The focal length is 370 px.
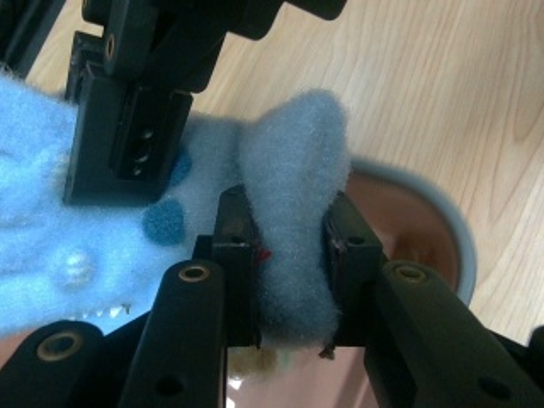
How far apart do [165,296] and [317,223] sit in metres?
0.038

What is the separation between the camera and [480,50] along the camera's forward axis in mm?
240

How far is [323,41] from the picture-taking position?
281mm

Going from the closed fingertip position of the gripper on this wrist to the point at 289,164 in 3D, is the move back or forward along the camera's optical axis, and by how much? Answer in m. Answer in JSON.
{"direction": "back", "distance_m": 0.026}

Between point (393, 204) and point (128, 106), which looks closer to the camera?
point (128, 106)

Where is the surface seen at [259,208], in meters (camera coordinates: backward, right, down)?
(-0.088, -0.003, 0.001)

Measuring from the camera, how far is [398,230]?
211 millimetres

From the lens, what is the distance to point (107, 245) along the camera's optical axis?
0.104 metres

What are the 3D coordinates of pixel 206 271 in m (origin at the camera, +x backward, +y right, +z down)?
(-0.070, -0.013, 0.013)

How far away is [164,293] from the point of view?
63mm

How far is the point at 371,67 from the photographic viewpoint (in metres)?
0.262

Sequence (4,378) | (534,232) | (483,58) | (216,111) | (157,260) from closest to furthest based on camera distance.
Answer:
(4,378), (157,260), (534,232), (483,58), (216,111)

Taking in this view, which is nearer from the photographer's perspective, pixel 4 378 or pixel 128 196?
pixel 4 378

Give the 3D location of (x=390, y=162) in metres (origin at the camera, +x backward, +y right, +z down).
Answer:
(-0.239, 0.074, -0.026)

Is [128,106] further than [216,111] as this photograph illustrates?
No

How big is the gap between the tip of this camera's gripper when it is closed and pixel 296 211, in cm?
3.0

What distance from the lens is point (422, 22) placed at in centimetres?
25.9

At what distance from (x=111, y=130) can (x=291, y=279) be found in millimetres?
54

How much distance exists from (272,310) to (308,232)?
19 mm

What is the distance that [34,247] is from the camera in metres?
0.099

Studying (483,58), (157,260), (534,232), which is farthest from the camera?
(483,58)

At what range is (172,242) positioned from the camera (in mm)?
105

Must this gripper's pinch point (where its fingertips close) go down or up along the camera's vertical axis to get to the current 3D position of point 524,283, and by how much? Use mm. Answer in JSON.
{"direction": "down", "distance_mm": 33}

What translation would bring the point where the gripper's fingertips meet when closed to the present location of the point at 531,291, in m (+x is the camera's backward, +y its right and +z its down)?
(-0.083, 0.130, 0.037)

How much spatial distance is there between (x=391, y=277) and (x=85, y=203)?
7.7 cm

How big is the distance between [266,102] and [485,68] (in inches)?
5.68

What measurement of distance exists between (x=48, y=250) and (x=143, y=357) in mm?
69
